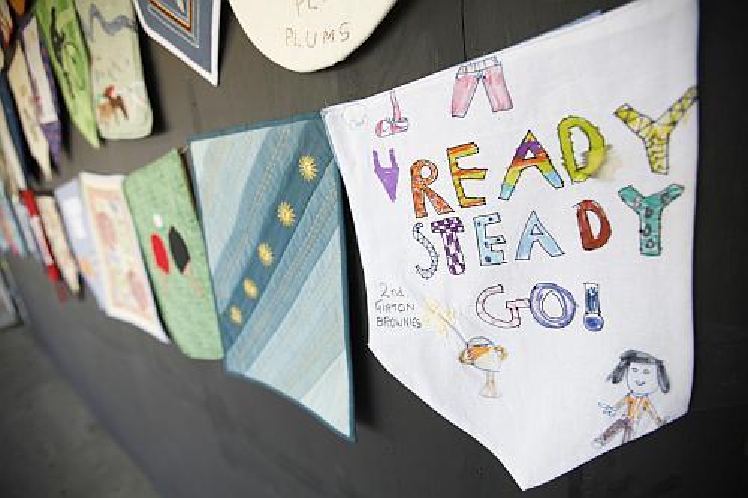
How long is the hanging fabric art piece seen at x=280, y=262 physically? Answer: Approximately 11.4 inches
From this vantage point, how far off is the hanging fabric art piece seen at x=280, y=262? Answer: Approximately 17.7 inches
